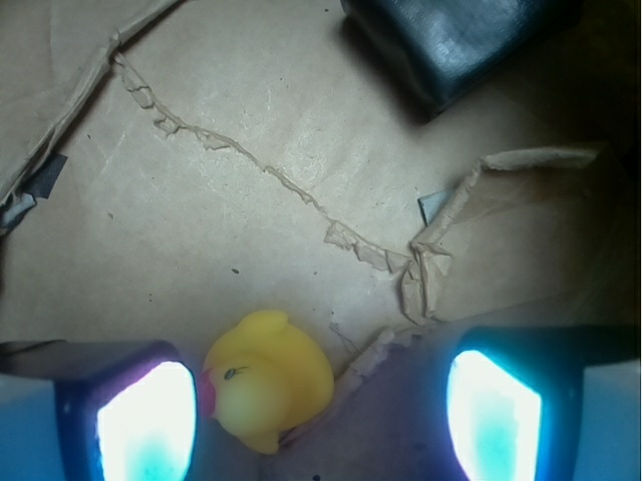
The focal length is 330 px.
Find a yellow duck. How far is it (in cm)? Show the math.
Pixel: (266, 381)
Edge pixels: (220, 424), (308, 336)
Apparent size = √((308 − 220)² + (424 − 336)²) = 124 px
Real size ≈ 3.0 cm
Distance = focal length × real size ÷ apparent size = 330 × 3.0 ÷ 124 = 8.0 cm
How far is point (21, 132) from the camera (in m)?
0.09
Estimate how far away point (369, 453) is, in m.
0.10
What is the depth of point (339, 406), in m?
0.09
